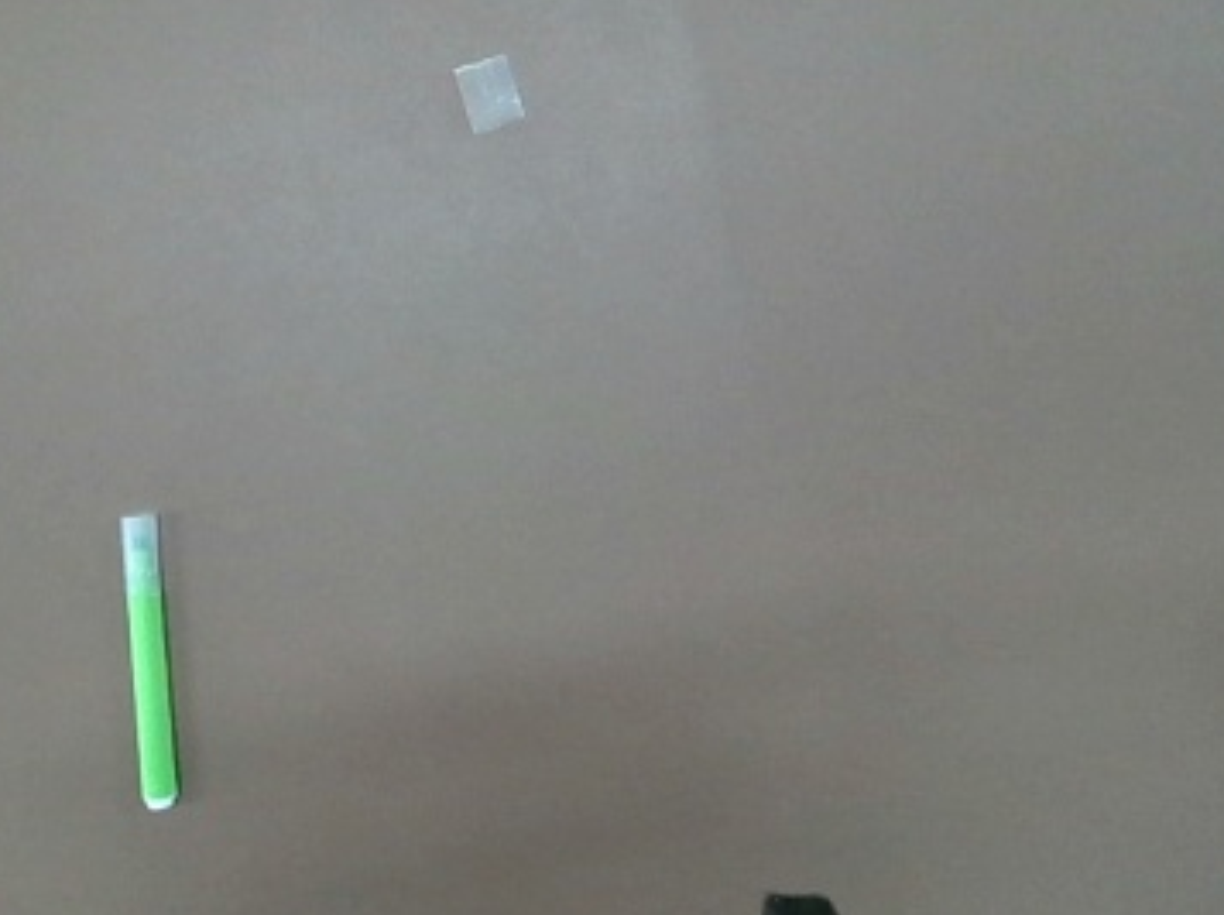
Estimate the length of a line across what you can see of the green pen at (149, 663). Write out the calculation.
Physical size ≈ 13.0 cm
Opposite edges: (138, 515), (161, 805)
Size in pixels = sqrt((161 - 138)^2 + (805 - 515)^2) = 291 px
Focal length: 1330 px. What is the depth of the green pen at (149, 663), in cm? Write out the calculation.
Depth = focal length * physical size / size in pixels = 1330 * 13.0 / 291 = 59.4 cm
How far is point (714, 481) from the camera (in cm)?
59.0
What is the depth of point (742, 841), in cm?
59.5
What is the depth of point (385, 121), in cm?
58.6
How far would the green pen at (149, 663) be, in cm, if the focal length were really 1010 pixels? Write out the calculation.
Depth = focal length * physical size / size in pixels = 1010 * 13.0 / 291 = 45.1 cm
